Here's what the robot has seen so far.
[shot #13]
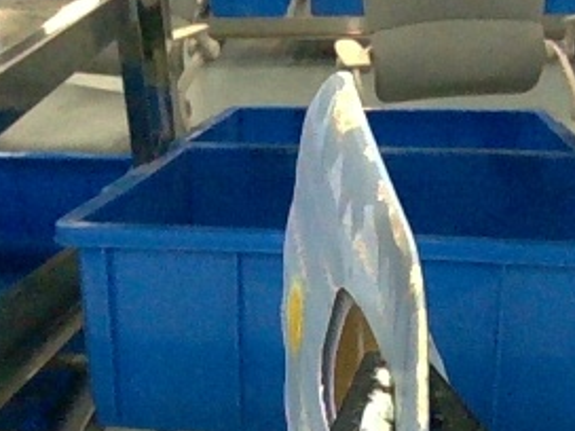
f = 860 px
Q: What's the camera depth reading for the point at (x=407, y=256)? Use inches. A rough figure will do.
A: Close to 4 inches.
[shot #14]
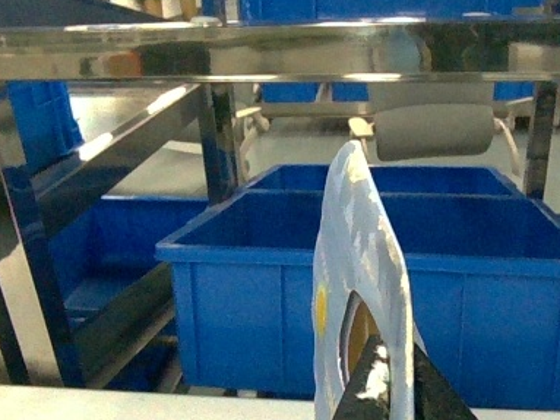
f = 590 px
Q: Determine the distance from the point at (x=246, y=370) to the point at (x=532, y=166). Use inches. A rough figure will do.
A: I get 30 inches.
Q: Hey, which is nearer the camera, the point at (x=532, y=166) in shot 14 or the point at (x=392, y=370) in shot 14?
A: The point at (x=392, y=370) in shot 14 is nearer.
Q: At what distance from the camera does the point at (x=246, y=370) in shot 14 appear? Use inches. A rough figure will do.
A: Estimated at 26 inches.
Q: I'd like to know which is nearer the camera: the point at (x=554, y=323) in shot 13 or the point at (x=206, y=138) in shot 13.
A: Looks like the point at (x=554, y=323) in shot 13.
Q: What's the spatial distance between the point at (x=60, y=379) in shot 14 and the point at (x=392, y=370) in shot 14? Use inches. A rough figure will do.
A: Close to 25 inches.
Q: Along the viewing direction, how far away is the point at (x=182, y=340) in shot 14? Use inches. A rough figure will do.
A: About 27 inches from the camera.
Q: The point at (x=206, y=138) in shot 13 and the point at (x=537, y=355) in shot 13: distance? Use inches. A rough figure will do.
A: 24 inches
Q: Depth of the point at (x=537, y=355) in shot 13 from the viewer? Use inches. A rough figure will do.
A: Somewhere near 24 inches.
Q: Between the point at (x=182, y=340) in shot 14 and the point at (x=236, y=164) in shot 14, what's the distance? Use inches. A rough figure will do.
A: I'd say 26 inches.
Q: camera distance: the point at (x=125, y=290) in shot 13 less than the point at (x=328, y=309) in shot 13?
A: No.
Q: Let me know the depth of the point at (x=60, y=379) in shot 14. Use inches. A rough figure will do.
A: Maybe 25 inches.
